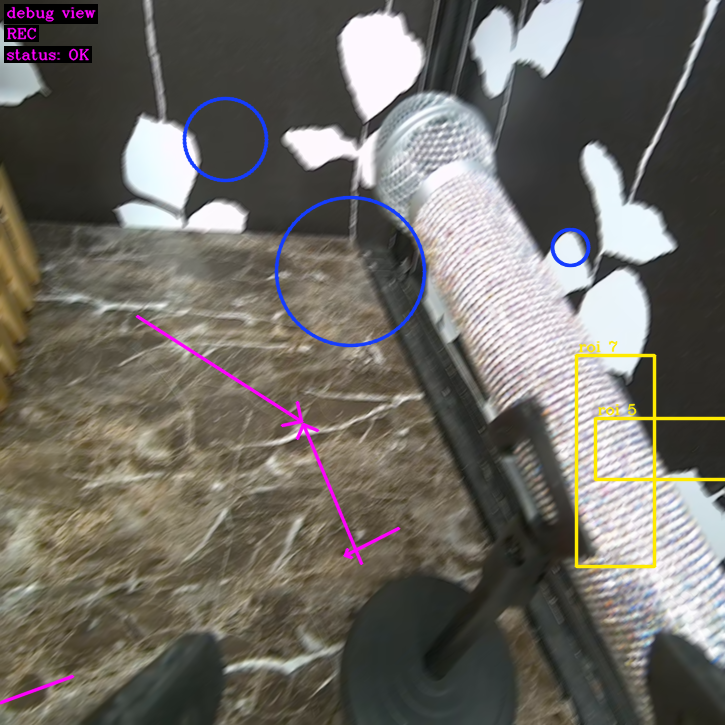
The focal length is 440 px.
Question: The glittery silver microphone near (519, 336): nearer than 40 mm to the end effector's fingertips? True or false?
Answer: False.

